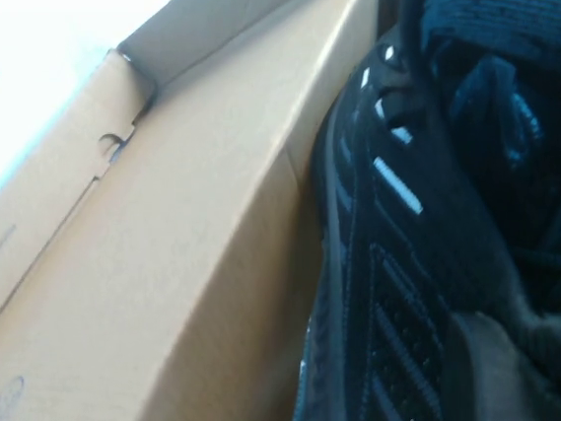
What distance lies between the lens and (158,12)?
0.377 meters

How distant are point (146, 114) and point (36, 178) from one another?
90mm

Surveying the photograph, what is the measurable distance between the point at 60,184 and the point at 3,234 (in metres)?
0.044

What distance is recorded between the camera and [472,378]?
0.083 meters

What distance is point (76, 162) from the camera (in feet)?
1.147

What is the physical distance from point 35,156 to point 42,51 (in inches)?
2.61

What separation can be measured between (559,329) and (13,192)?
0.952 ft

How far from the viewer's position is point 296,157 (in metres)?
0.224

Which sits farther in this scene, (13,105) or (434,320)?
(13,105)

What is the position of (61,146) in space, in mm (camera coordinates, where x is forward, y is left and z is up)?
(346, 125, 37)

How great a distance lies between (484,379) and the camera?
83 millimetres

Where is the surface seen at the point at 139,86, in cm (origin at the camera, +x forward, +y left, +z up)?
(40.1, 9.3, 8.2)

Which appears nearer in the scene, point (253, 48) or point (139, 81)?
point (253, 48)

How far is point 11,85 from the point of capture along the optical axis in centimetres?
34.0

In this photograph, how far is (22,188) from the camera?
32.3cm

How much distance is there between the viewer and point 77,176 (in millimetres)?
347

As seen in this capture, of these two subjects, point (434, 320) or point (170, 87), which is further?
point (170, 87)

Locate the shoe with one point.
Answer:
(394, 260)
